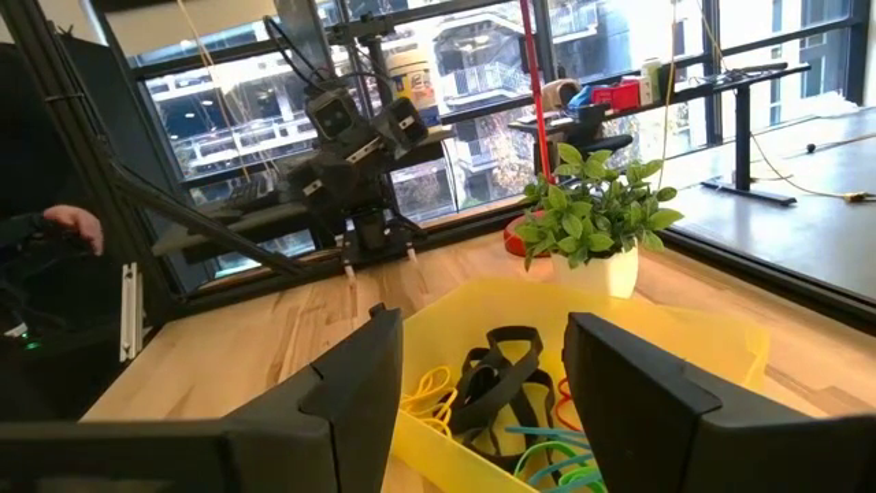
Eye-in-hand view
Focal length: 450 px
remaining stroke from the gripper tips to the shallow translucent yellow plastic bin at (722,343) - 7 inches
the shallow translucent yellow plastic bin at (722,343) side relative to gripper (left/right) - right
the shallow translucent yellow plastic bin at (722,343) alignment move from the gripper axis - 7 inches right; 5 inches down
